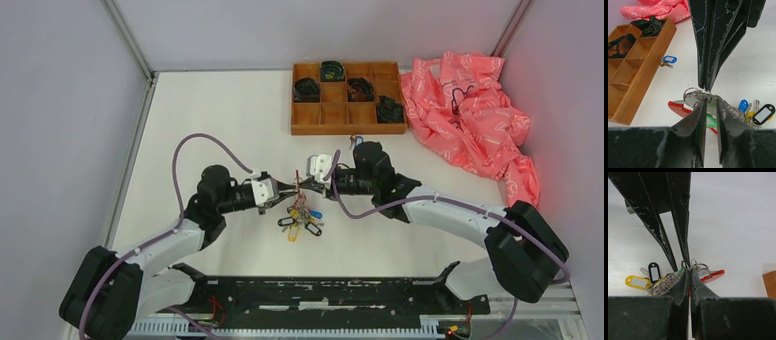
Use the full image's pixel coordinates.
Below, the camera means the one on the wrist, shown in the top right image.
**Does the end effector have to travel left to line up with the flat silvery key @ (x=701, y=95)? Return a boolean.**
True

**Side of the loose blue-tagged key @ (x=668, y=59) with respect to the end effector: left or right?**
left

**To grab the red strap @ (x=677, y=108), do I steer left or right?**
Going by the photo, left.

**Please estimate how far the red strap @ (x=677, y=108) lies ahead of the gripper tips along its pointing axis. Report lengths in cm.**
1.1 centimeters more.

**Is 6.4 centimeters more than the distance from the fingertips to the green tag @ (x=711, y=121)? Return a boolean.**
True

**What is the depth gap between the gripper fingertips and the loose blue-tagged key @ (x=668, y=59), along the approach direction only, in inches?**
Approx. 9.5 inches.

